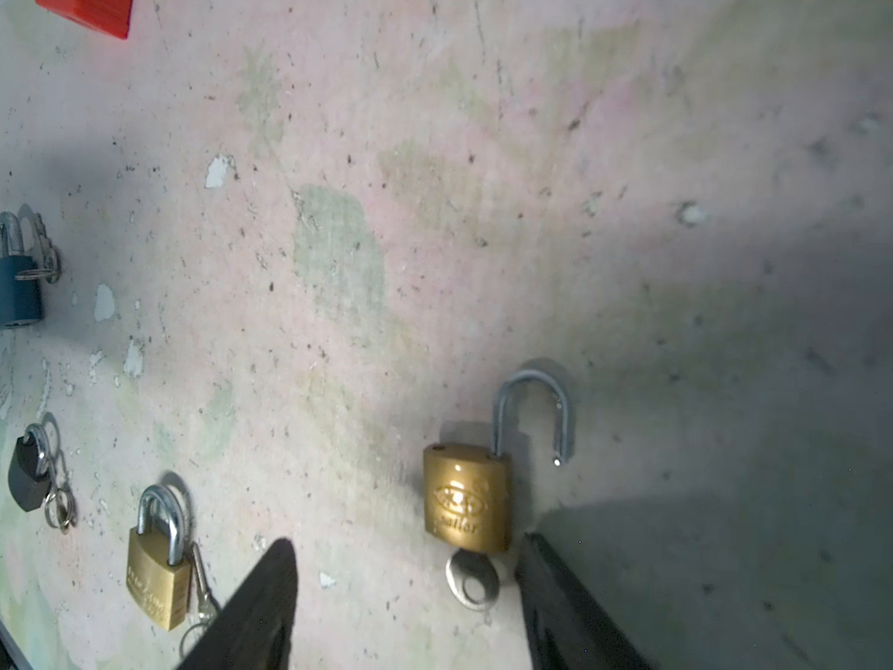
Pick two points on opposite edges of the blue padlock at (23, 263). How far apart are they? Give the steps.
Real size: about 6.1 cm
Opposite edges: (19, 219), (30, 324)
Size in pixels = sqrt((30 - 19)^2 + (324 - 219)^2) = 106 px
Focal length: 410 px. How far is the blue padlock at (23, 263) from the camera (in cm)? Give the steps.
Depth = focal length * real size / size in pixels = 410 * 6.1 / 106 = 23.6 cm
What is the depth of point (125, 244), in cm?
18.5
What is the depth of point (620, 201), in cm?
8.3
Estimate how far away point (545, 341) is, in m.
0.09
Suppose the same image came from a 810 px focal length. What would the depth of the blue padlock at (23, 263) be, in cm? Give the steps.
Depth = focal length * real size / size in pixels = 810 * 6.1 / 106 = 46.6 cm
